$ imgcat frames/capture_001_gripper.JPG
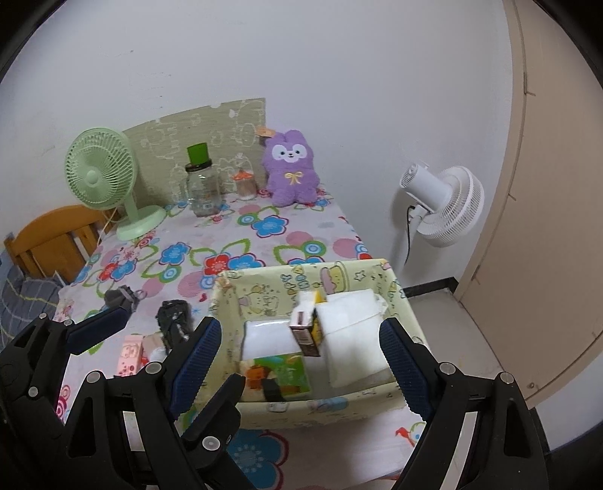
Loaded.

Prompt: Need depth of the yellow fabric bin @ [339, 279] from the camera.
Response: 26.4 cm.

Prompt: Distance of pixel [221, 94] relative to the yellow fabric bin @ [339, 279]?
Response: 59.1 cm.

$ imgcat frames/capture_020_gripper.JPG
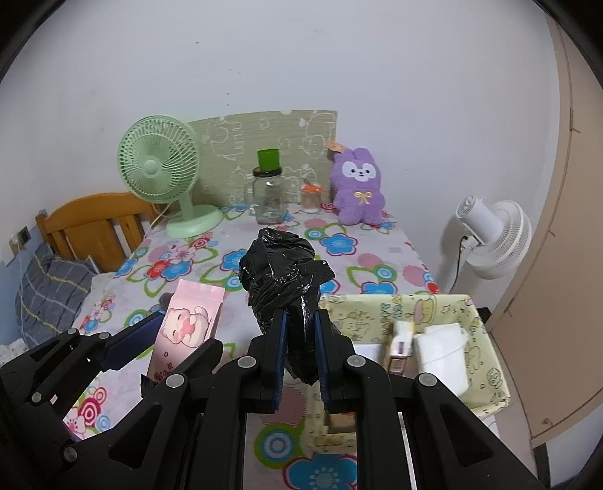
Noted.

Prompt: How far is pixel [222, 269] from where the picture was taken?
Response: 44.4 cm.

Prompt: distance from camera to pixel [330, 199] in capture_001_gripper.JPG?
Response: 61.3 cm.

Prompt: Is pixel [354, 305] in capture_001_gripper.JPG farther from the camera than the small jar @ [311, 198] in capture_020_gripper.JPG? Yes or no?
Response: No.

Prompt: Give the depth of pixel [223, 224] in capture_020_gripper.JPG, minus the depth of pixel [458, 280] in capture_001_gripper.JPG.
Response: -57.8 cm.

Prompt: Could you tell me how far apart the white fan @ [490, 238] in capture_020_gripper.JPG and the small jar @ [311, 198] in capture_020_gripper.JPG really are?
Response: 57.9 cm.

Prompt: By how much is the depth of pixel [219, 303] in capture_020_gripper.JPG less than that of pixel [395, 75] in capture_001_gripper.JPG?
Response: 37.5 cm.

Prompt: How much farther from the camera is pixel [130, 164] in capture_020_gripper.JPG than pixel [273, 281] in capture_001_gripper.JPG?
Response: 12.9 cm.

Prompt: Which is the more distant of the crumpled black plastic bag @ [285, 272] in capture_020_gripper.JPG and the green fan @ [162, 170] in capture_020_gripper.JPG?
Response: The green fan.

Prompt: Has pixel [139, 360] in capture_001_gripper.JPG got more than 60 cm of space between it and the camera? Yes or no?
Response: No.

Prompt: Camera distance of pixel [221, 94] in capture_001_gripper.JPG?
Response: 49.6 cm.

